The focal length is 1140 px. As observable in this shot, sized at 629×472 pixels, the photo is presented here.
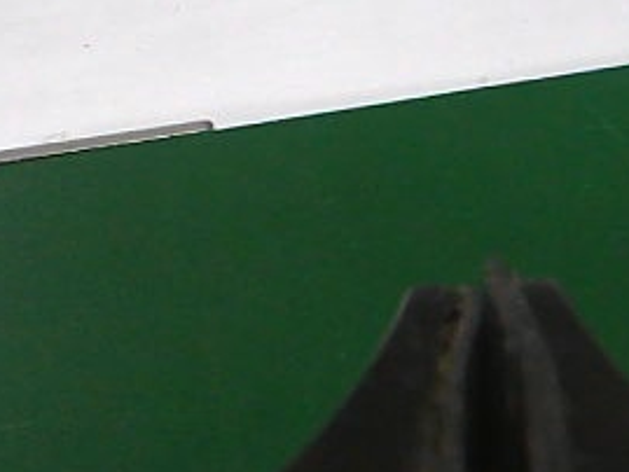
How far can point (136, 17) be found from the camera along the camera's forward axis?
53.6cm

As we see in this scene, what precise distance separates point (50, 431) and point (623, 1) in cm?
31.6

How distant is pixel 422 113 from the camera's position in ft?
1.27

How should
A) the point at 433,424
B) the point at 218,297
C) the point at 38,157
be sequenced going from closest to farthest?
the point at 433,424
the point at 218,297
the point at 38,157

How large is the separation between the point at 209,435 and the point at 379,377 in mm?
236

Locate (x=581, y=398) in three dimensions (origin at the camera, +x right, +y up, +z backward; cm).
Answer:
(2.1, -1.3, -9.2)

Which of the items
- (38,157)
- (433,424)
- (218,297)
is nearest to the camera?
(433,424)

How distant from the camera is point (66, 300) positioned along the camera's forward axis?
36.3cm

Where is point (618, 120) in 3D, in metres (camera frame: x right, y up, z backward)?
(0.102, 0.038, -0.377)

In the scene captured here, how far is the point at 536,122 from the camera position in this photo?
0.38 meters

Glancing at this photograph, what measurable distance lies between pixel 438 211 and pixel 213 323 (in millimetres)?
76

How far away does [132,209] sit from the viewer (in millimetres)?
380

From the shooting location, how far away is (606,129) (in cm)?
37.5

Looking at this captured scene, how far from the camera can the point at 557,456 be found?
0.273 ft

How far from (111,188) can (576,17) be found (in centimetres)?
23.4

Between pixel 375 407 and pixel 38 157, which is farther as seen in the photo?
pixel 38 157

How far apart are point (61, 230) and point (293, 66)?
0.16m

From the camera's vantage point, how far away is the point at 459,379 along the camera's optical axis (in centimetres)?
9.8

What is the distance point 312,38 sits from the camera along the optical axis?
0.52 metres

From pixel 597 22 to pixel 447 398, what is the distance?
0.44 meters

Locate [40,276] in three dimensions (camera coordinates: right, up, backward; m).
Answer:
(-0.082, -0.011, -0.368)
